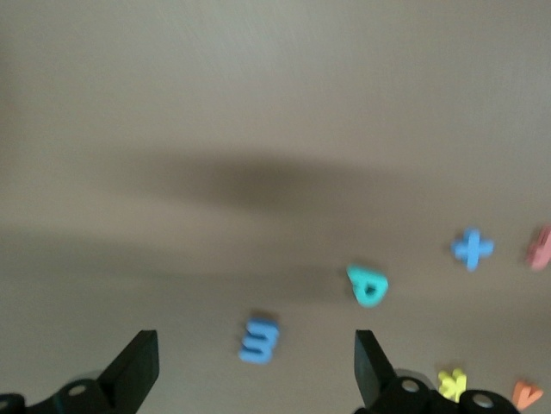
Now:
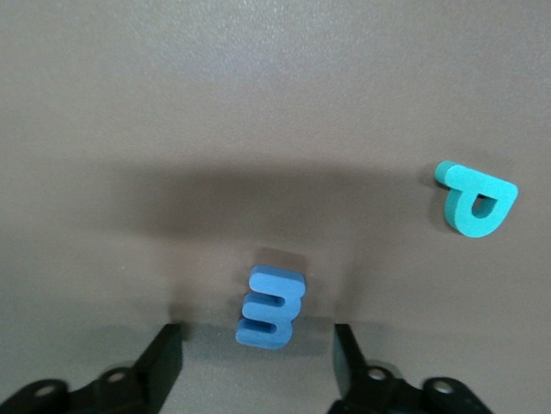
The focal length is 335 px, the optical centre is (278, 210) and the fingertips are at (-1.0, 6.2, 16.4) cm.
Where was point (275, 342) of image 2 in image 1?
[263, 360]
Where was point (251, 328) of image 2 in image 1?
[249, 352]
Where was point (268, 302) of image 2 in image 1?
[258, 339]
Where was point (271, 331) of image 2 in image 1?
[260, 354]
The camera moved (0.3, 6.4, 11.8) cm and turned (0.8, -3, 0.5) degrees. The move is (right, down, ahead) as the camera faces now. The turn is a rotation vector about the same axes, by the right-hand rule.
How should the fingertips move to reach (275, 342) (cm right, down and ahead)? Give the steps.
Match in image 1: (263, 360)
Lens distortion: small, but the parallax is too slight for a reliable depth
Estimated depth ≈ 14.7 cm
Right of the camera = (x - centre x) × depth / focal length = (275 - 278) × 14.7 / 335 = -0.1 cm
Down from the camera = (y - centre y) × depth / focal length = (342 - 210) × 14.7 / 335 = 5.8 cm
Offset = (right, down, depth) - fingertips = (-0.1, 5.8, 14.7) - (-1.0, 6.2, 16.4) = (0.9, -0.4, -1.7) cm
Between the fingers? yes
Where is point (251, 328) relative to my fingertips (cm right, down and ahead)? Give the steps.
Match in image 1: (249, 352)
Lens distortion: small
Corrected for the turn = (249, 352) rotated by (-0.8, 3, -0.5) degrees = (268, 357)
Disparity in y = 357 - 328 = 29 px
Pixels from centre = 357 - 210 = 147 px
Depth = (focal length × move down - pixels from centre × move ahead) / disparity = (335 × 6.4 - 147 × 11.8) / 29 = (2144 - 1734.6) / 29 = 409.4 / 29 = 14.1 cm
Right of the camera = (x - centre x) × depth / focal length = (251 - 278) × 14.1 / 335 = -1.1 cm
Down from the camera = (y - centre y) × depth / focal length = (328 - 210) × 14.1 / 335 = 5.0 cm
Offset = (right, down, depth) - fingertips = (-1.1, 5.0, 14.1) - (-1.0, 6.2, 16.4) = (-0.1, -1.2, -2.3) cm
Between the fingers? maybe
